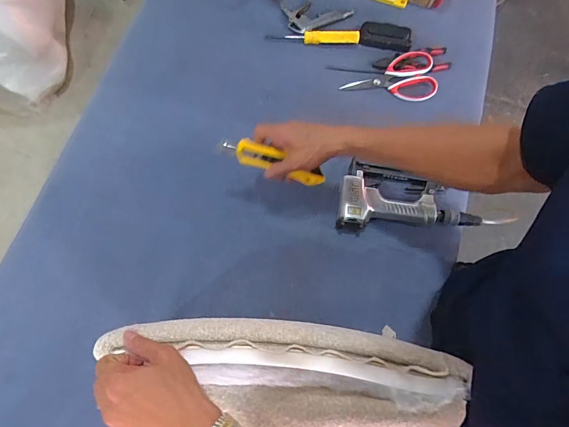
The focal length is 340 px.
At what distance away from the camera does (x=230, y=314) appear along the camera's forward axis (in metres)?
0.593

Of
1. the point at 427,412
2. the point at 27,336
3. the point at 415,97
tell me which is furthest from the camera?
the point at 415,97

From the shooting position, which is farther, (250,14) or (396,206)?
(250,14)

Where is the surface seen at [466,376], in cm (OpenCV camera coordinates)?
(19.2, 17.0, 38.8)

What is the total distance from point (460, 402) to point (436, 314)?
208mm

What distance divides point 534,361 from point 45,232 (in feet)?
2.234

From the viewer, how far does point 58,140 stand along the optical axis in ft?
4.850

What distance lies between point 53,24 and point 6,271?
139.4 cm

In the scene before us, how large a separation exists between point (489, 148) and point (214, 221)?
0.431 meters

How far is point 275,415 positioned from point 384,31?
70.4 centimetres

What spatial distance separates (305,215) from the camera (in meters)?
0.629

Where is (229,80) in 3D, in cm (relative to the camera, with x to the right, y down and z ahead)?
(-11.5, -27.5, 68.2)

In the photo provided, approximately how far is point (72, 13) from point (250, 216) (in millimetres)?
1654

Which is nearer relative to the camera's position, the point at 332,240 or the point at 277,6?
the point at 332,240

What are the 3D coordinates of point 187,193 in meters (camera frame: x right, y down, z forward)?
(-0.180, -0.039, 0.626)

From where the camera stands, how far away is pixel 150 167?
63.3 cm

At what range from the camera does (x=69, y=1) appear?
155.5cm

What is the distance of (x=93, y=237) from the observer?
593 millimetres

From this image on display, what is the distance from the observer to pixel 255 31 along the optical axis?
2.251 ft

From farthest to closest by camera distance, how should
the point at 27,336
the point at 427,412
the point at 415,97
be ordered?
1. the point at 415,97
2. the point at 27,336
3. the point at 427,412

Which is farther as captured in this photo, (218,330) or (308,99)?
(308,99)

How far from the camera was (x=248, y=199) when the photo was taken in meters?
0.621

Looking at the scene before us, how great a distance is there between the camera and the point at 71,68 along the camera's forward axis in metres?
1.535
